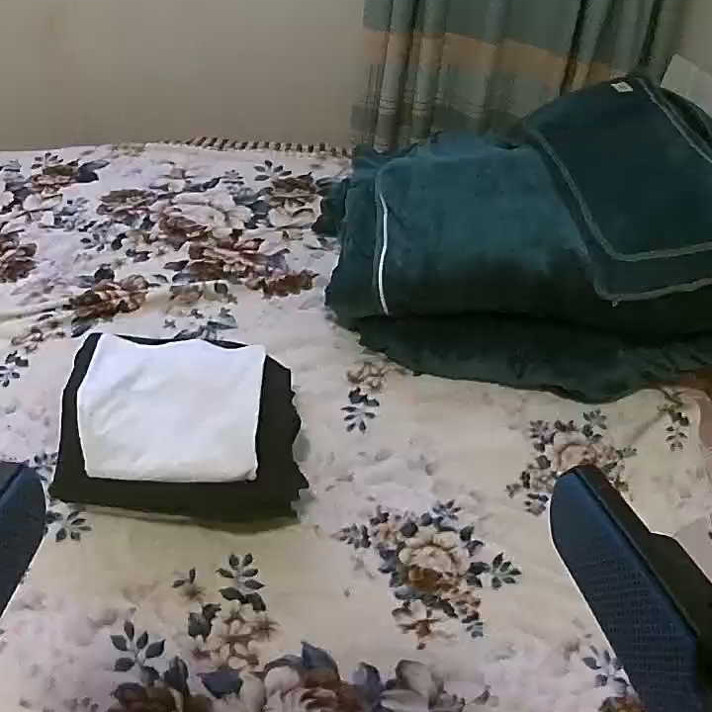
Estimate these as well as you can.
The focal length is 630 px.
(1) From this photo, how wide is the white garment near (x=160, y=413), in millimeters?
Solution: About 222 millimeters.
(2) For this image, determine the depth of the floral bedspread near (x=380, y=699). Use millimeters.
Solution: About 599 millimeters.
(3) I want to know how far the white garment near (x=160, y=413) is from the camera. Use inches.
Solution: About 28.8 inches.
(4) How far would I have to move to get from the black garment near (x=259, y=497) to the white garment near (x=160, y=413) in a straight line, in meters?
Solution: About 0.155 meters.
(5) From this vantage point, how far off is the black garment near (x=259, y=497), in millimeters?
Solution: About 716 millimeters.
